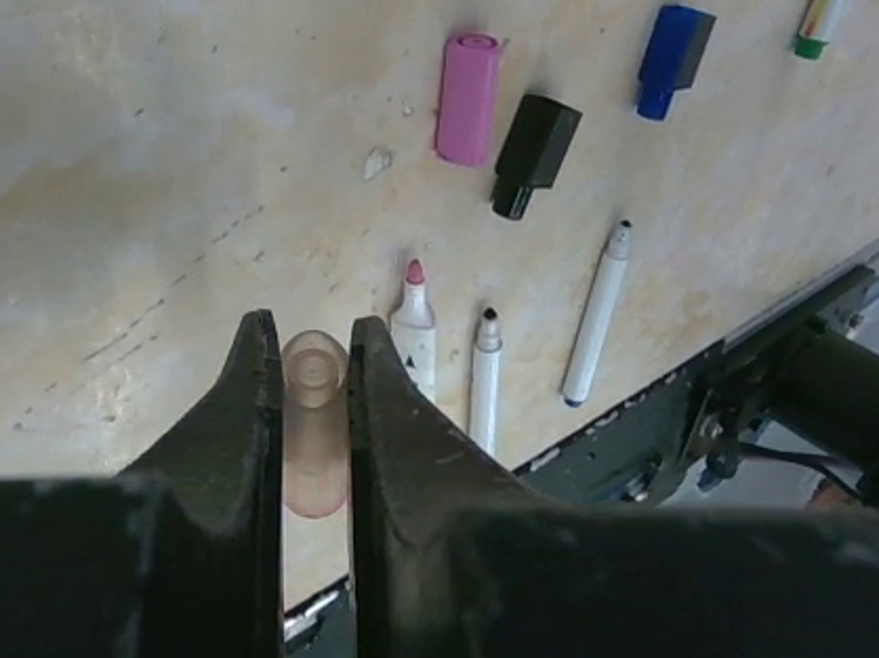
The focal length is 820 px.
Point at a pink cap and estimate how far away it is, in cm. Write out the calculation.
Position in the image: (465, 120)
Edge pixels: (460, 164), (475, 35)
Apparent size = √((475 − 460)² + (164 − 35)²) = 130 px
True size ≈ 3.1 cm
Depth = focal length × true size / apparent size = 820 × 3.1 / 130 = 19.6 cm
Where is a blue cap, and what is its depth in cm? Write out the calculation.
Position in the image: (671, 62)
Edge pixels: (651, 118), (689, 9)
Apparent size = √((689 − 651)² + (118 − 9)²) = 115 px
True size ≈ 3.3 cm
Depth = focal length × true size / apparent size = 820 × 3.3 / 115 = 23.5 cm
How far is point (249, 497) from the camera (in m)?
0.073
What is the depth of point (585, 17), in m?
0.218
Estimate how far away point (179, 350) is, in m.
0.184
